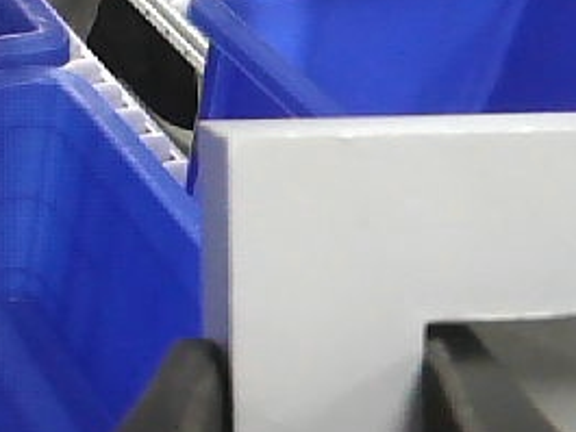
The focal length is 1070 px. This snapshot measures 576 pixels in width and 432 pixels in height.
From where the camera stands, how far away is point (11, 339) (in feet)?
2.06

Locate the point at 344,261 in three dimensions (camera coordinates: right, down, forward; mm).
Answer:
(6, 5, 114)

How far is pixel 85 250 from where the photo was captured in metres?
0.59

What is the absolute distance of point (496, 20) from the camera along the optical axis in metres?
0.86

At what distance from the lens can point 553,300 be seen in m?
0.12

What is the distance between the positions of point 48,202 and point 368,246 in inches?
20.11

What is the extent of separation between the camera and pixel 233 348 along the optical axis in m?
0.11

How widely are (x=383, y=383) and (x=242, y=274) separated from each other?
0.02 m

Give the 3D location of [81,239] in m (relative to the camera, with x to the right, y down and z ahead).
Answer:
(-0.111, 0.013, 0.585)

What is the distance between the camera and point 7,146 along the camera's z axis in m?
0.58

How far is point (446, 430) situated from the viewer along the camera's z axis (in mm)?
105

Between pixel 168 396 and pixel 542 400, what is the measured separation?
0.05 metres

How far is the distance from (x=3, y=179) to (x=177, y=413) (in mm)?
515

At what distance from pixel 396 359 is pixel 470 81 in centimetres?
80.0

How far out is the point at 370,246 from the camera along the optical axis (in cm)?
11.5

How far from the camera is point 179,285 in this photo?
1.678ft

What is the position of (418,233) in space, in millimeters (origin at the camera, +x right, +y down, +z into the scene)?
(14, 2, 115)
